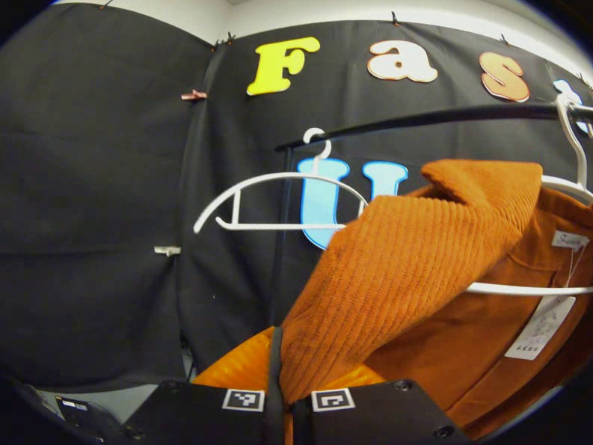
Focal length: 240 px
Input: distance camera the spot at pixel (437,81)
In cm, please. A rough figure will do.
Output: 54
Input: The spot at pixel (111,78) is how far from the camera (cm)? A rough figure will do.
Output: 51
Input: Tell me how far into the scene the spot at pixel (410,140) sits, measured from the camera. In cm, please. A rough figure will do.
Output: 59
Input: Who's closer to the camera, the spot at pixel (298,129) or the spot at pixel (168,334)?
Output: spot at pixel (298,129)
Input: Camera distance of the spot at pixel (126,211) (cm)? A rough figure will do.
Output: 69
